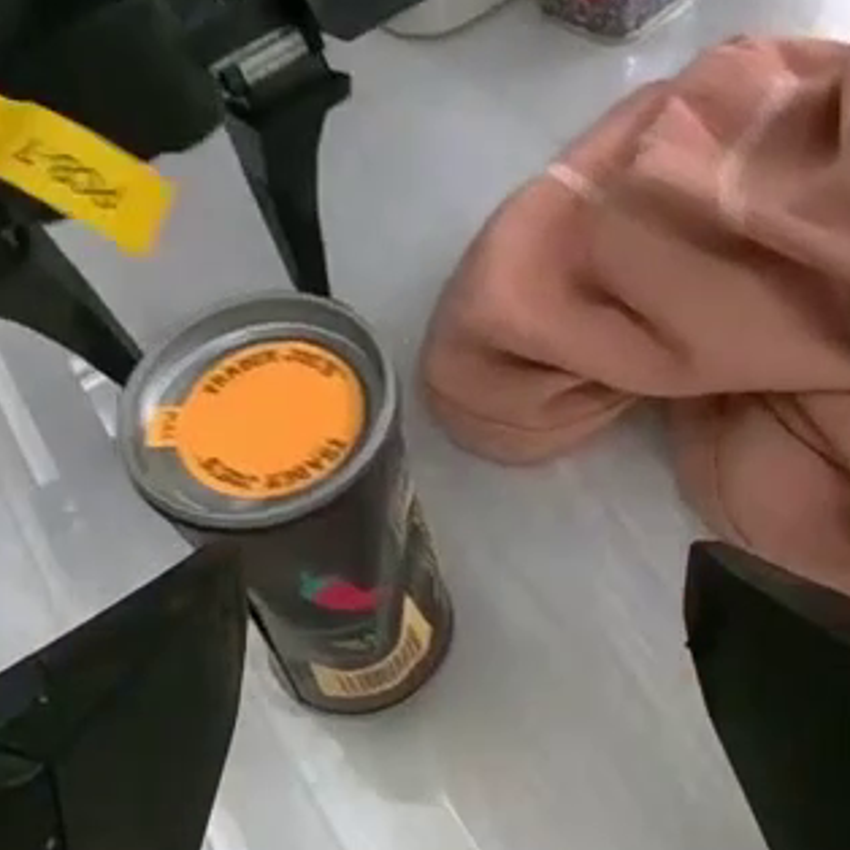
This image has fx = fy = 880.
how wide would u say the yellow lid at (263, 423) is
3.2 centimeters
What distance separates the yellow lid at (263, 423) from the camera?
14.8 centimeters
